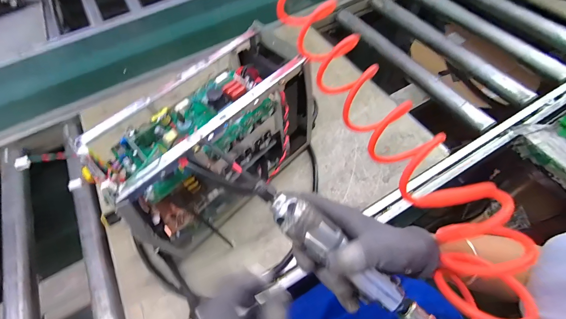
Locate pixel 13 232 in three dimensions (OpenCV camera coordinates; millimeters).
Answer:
(-580, 156, 556)

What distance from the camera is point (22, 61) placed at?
0.800m

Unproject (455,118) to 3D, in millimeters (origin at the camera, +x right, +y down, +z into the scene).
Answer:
(441, -105, 664)

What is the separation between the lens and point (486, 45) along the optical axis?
83.4 centimetres

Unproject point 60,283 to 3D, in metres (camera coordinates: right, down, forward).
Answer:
(-0.587, 0.326, 0.681)

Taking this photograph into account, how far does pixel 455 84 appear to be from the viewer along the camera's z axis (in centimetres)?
92.6

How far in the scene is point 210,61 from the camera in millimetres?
412

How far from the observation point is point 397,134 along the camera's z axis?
1.938 feet

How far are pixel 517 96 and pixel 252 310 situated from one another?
80.3 cm

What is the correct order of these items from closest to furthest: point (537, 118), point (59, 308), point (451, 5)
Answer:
point (537, 118) < point (59, 308) < point (451, 5)

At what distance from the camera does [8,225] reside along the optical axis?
0.560m

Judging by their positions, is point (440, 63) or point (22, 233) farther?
point (440, 63)

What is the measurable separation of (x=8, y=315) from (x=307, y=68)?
0.686 metres

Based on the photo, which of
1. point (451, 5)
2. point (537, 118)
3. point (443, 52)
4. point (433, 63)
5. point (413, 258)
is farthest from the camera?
point (433, 63)

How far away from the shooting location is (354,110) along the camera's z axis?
0.628 meters

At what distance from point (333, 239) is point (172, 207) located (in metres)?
0.249

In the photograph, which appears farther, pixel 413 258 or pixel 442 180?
pixel 442 180

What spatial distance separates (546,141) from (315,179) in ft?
1.581

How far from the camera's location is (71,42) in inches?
33.68

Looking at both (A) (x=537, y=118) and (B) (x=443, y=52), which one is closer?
(A) (x=537, y=118)

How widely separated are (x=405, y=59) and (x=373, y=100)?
22.6 cm

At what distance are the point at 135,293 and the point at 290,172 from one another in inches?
14.29

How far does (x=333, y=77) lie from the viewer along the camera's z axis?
2.407 ft
